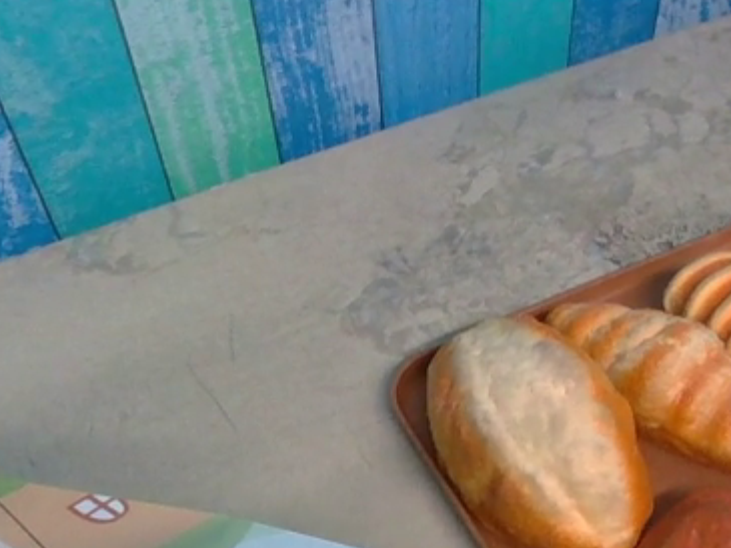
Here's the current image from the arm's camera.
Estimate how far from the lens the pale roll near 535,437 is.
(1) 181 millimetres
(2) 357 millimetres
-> 2
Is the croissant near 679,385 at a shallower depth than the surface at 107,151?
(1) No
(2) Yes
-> 2
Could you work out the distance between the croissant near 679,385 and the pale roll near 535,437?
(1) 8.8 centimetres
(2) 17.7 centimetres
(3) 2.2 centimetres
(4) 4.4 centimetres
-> 1
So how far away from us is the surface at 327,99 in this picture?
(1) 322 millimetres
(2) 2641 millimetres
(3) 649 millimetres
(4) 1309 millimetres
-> 3
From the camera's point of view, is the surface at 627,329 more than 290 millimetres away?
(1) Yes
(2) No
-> 1
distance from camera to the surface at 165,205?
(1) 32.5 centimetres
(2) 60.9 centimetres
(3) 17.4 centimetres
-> 2
